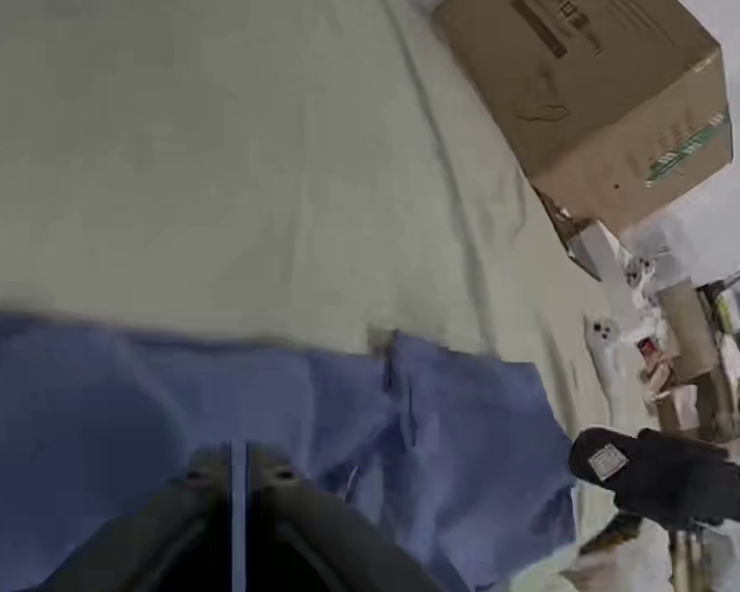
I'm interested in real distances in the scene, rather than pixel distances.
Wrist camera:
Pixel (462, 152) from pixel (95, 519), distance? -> roughly 0.605 meters
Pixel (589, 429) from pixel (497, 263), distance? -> roughly 0.264 meters
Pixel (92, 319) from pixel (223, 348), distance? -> roughly 0.061 meters
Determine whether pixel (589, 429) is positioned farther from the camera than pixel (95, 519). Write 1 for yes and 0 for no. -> 1
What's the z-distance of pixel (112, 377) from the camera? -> roughly 0.152 meters
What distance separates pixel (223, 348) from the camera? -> roughly 0.203 meters
